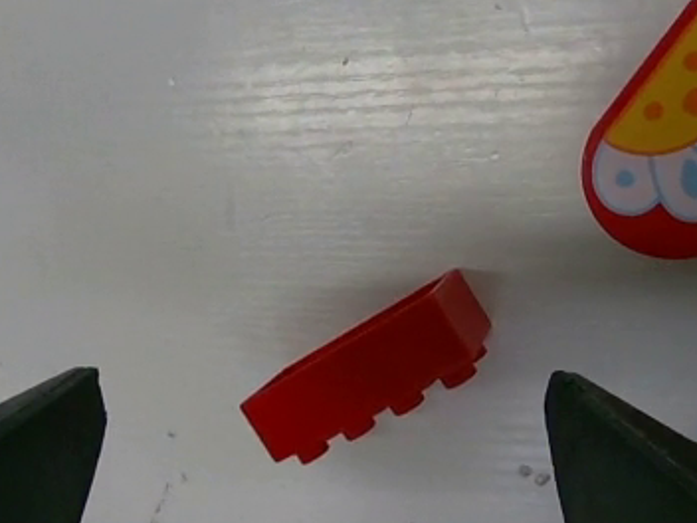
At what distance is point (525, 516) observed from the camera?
0.726 feet

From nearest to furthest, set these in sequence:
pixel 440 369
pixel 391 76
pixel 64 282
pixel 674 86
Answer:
pixel 674 86 < pixel 440 369 < pixel 391 76 < pixel 64 282

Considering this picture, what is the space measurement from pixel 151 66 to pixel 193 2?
0.075ft

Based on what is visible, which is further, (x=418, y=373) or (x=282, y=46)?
(x=282, y=46)

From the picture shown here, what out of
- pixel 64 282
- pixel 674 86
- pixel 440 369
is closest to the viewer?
pixel 674 86

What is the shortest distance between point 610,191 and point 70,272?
0.575ft

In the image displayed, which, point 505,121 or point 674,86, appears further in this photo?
point 505,121

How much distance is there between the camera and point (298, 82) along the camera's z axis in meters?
0.220

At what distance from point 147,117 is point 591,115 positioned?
0.424 ft

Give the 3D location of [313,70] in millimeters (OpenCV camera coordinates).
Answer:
(-10, -53, 218)

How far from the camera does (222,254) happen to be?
0.238 m

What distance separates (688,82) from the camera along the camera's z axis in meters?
0.160

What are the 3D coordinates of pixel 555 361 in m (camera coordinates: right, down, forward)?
(0.056, 0.027, 0.210)

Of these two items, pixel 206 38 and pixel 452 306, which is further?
pixel 206 38

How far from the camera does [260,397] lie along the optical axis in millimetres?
208

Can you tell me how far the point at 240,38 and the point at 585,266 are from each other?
11.5cm

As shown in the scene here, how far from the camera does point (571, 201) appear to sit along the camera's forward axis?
20.2 centimetres

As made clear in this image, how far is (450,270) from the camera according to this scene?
0.701ft

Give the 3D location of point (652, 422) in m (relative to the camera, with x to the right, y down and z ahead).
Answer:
(0.046, 0.024, 0.115)

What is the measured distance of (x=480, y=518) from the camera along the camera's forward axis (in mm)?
226

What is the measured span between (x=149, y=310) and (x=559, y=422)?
0.496ft

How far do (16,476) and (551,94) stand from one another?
0.152 metres

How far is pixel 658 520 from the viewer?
9.5cm
